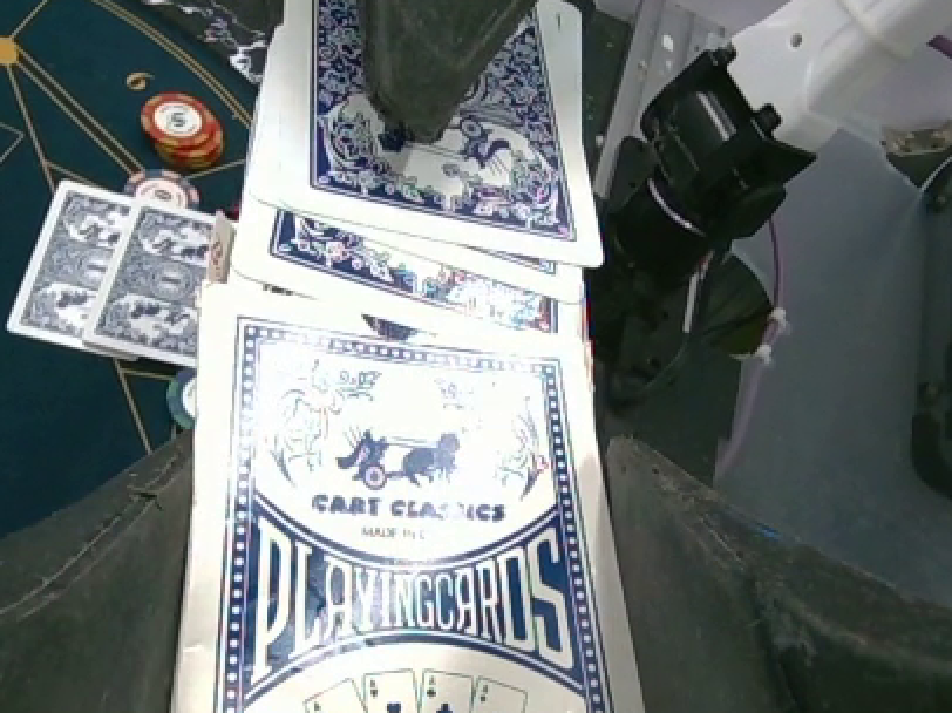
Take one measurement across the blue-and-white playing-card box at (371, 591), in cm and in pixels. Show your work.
Real span ≈ 6.2 cm
Edge pixels: (186, 591), (620, 591)
Span in pixels = 620 − 186 = 434 px
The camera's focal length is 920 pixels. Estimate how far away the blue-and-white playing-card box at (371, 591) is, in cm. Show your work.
Distance = focal length × real span / span in pixels = 920 × 6.2 / 434 = 13.1 cm
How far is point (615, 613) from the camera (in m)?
0.13
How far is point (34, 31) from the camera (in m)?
0.54
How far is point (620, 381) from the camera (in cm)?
54.8
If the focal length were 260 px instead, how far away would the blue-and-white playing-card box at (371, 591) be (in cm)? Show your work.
Distance = focal length × real span / span in pixels = 260 × 6.2 / 434 = 3.7 cm
